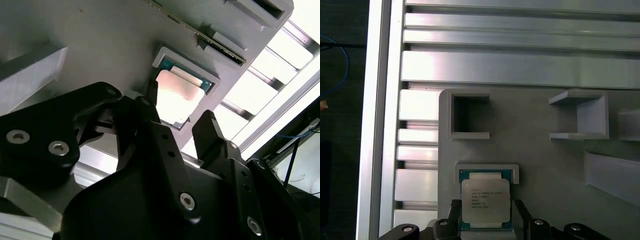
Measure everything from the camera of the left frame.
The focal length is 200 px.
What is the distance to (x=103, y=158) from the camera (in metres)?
0.238

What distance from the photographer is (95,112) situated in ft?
0.324

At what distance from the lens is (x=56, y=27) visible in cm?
15.5

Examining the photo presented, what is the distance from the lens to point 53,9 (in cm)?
14.8

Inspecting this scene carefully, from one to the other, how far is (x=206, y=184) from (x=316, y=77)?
0.172 m

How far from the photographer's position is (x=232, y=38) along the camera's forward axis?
157 millimetres

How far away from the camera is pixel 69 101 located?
0.292ft

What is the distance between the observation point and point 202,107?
191mm

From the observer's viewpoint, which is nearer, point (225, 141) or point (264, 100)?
point (225, 141)

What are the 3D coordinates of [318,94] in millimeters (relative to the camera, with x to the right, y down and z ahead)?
(153, -24, 189)

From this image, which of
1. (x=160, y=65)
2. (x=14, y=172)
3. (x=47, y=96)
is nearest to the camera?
(x=14, y=172)

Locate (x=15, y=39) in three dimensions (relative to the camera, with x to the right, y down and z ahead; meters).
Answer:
(-0.119, -0.066, 0.161)

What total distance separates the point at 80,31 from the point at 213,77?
0.373 feet

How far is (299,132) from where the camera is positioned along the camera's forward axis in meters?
0.945

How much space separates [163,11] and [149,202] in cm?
12.6

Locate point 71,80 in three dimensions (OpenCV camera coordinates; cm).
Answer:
(-8.0, -3.6, 17.8)

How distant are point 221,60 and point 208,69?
0.077 ft

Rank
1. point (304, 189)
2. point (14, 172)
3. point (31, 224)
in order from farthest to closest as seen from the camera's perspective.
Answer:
point (304, 189), point (31, 224), point (14, 172)

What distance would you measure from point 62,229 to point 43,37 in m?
0.160

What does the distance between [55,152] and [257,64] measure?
0.570ft

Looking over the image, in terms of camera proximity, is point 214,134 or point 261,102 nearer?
point 214,134

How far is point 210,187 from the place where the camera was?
0.082m

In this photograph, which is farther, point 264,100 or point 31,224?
point 31,224
